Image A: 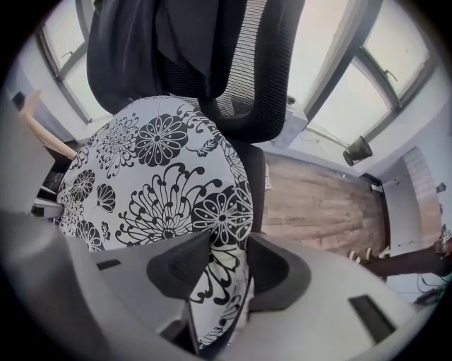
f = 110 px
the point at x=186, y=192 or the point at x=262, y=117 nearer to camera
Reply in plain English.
Weighing the point at x=186, y=192 against the point at x=262, y=117 for camera distance, the nearer is the point at x=186, y=192.
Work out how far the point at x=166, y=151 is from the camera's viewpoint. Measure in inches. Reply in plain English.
The depth at the point at x=166, y=151 is 4.6 inches.
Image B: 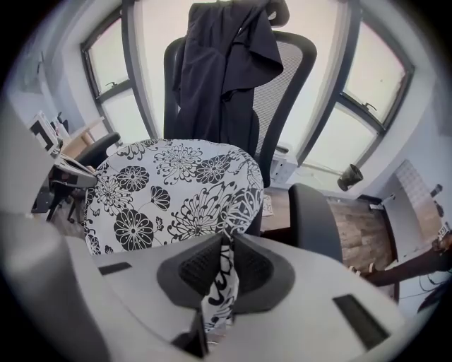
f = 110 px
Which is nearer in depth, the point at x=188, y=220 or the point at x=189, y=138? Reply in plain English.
The nearer to the camera, of the point at x=188, y=220 and the point at x=189, y=138, is the point at x=188, y=220.
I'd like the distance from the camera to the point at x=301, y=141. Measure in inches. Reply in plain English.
The distance between the lens and the point at x=301, y=141 is 32.9 inches.
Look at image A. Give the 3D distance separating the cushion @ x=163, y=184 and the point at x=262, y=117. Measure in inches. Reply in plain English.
The Euclidean distance from the cushion @ x=163, y=184 to the point at x=262, y=117 measures 6.1 inches.
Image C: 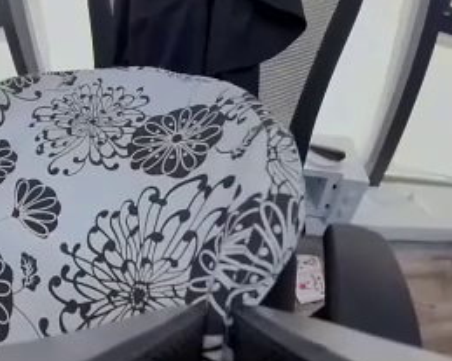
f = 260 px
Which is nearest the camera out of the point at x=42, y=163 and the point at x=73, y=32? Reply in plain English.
Between the point at x=42, y=163 and the point at x=73, y=32, the one that comes first in depth is the point at x=42, y=163.
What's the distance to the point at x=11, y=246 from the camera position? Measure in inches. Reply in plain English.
In camera coordinates, the point at x=11, y=246 has a depth of 5.9 inches.
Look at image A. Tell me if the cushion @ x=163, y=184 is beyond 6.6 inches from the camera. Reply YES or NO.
NO
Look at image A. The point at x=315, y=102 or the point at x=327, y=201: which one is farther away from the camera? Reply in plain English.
Between the point at x=315, y=102 and the point at x=327, y=201, the more distant from the lens is the point at x=327, y=201.
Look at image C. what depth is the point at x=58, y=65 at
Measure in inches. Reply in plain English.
The camera's distance to the point at x=58, y=65 comes out to 38.1 inches.
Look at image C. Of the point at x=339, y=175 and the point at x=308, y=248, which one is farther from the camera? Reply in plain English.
Between the point at x=339, y=175 and the point at x=308, y=248, the one that lies farther from the camera is the point at x=308, y=248.
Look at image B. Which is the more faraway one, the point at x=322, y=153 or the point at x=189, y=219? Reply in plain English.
Of the point at x=322, y=153 and the point at x=189, y=219, the one sitting further away is the point at x=322, y=153.
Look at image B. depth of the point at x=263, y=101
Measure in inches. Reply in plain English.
The point at x=263, y=101 lies at roughly 9.4 inches from the camera.
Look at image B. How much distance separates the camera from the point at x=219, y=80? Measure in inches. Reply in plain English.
From where the picture was taken, the point at x=219, y=80 is about 8.7 inches away.
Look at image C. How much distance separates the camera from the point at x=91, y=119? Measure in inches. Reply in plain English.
The point at x=91, y=119 is at a depth of 8.3 inches.
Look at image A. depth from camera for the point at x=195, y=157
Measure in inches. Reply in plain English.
Seen from the camera, the point at x=195, y=157 lies at a depth of 4.3 inches.
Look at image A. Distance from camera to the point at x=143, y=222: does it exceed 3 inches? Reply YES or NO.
YES
